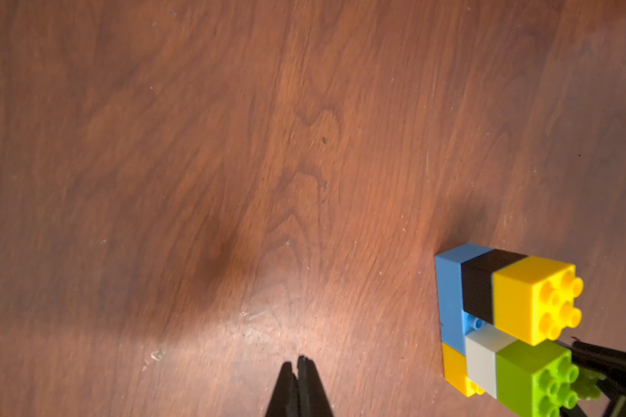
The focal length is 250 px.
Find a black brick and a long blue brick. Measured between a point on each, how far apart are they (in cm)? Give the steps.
Black brick: pixel (477, 286), depth ~ 14.4 cm
Long blue brick: pixel (448, 295), depth ~ 16.3 cm
Gap across the image ~ 1.1 cm
Depth gap = 16.3 - 14.4 = 1.9 cm
Straight-line distance = sqrt(gap across the image**2 + depth gap**2) = sqrt(1.1**2 + 1.9**2) = 2.2 cm
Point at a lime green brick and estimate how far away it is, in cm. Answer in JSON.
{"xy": [525, 378], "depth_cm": 12.9}
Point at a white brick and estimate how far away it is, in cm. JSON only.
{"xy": [481, 359], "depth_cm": 15.1}
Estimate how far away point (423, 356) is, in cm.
17.7
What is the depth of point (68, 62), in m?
0.095
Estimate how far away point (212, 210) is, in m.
0.119
